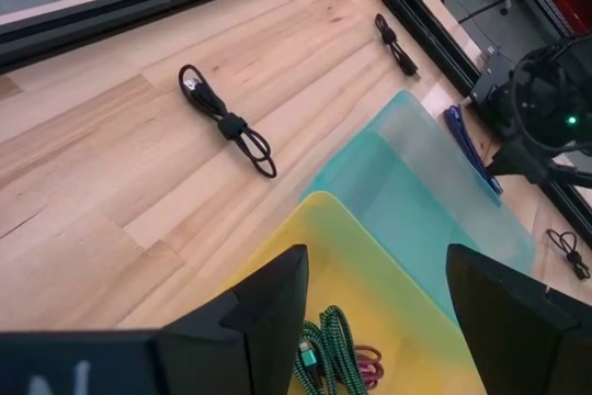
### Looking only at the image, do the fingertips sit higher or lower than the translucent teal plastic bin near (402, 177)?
lower

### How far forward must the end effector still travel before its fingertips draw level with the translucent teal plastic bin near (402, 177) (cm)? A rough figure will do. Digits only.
33

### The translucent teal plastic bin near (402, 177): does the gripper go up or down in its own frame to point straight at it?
down

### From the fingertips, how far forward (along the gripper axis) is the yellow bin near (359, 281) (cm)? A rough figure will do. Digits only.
19

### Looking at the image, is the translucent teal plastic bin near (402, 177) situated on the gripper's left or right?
right

